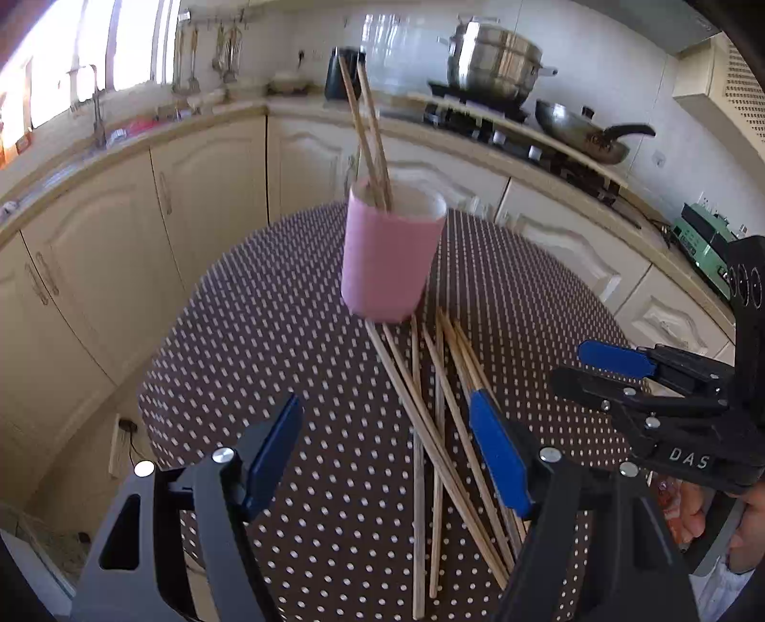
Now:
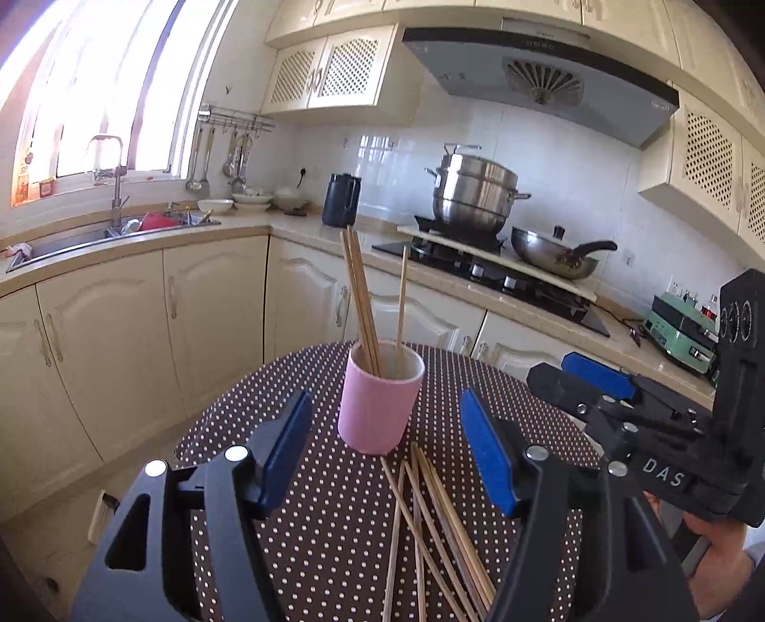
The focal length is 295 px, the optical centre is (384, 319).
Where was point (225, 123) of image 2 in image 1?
[209, 21]
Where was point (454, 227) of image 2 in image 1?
[473, 94]
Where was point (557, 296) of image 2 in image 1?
[585, 178]
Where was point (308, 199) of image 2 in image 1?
[308, 80]
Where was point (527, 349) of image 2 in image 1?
[553, 225]
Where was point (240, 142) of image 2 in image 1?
[228, 36]
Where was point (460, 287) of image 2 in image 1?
[480, 152]
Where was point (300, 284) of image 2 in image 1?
[304, 158]
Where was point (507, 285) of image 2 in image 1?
[532, 156]
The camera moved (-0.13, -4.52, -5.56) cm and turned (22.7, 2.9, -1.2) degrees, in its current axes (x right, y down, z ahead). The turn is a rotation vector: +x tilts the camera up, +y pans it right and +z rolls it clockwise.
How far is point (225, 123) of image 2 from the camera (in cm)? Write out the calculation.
Match in image 1: (209, 21)
Lens distortion: too large to triangulate
Depth ≈ 106.2 cm
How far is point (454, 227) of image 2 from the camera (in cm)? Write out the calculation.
Match in image 1: (473, 94)
Lens distortion: too large to triangulate
Depth ≈ 89.0 cm
